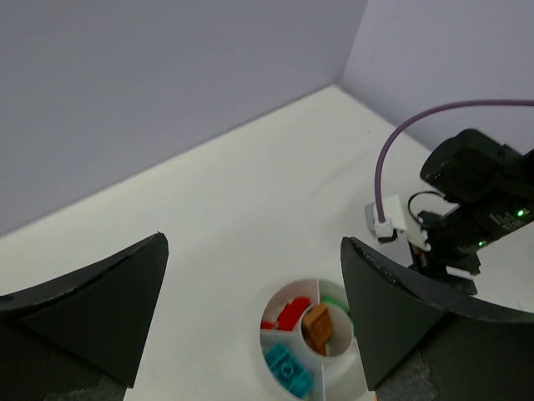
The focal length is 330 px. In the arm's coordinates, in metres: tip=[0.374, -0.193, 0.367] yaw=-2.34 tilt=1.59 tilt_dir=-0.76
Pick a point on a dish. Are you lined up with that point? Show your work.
Dish: at (318, 291)
Spot straight below the gripper: (230, 393)
Offset right in the picture ≈ 0.101 m
Offset up in the picture ≈ 0.104 m
Picture right, in the arm's axes = (cos(yaw), sin(yaw)) = (cos(-2.34), sin(-2.34)) = (-0.696, -0.718)
Picture up, in the arm's axes = (-sin(yaw), cos(yaw)) = (0.718, -0.696)
Move = offset right × picture right + offset up × picture up = 0.101 × (-0.696, -0.718) + 0.104 × (0.718, -0.696) = (0.004, -0.145) m
Goal = tip + move = (0.374, -0.193) + (0.004, -0.145) = (0.378, -0.338) m
Length of the move = √(0.004² + (-0.145)²) = 0.145 m
Lined up (within 0.02 m)? 0.145 ≥ 0.02, so no
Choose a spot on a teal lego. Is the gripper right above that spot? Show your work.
Teal lego: at (288, 368)
Spot straight below the gripper: (230, 393)
Offset right in the picture ≈ 0.065 m
Offset up in the picture ≈ 0.017 m
Picture right, in the arm's axes = (cos(yaw), sin(yaw)) = (cos(-2.34), sin(-2.34)) = (-0.696, -0.718)
Picture up, in the arm's axes = (-sin(yaw), cos(yaw)) = (0.718, -0.696)
Move = offset right × picture right + offset up × picture up = 0.065 × (-0.696, -0.718) + 0.017 × (0.718, -0.696) = (-0.033, -0.059) m
Goal = tip + move = (0.374, -0.193) + (-0.033, -0.059) = (0.341, -0.252) m
Length of the move = √((-0.033)² + (-0.059)²) = 0.068 m
Lined up (within 0.02 m)? 0.068 ≥ 0.02, so no
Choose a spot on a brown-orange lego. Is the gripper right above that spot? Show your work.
Brown-orange lego: at (318, 326)
Spot straight below the gripper: (230, 393)
Offset right in the picture ≈ 0.094 m
Offset up in the picture ≈ 0.053 m
Picture right, in the arm's axes = (cos(yaw), sin(yaw)) = (cos(-2.34), sin(-2.34)) = (-0.696, -0.718)
Picture up, in the arm's axes = (-sin(yaw), cos(yaw)) = (0.718, -0.696)
Move = offset right × picture right + offset up × picture up = 0.094 × (-0.696, -0.718) + 0.053 × (0.718, -0.696) = (-0.027, -0.104) m
Goal = tip + move = (0.374, -0.193) + (-0.027, -0.104) = (0.347, -0.297) m
Length of the move = √((-0.027)² + (-0.104)²) = 0.107 m
Lined up (within 0.02 m)? 0.107 ≥ 0.02, so no
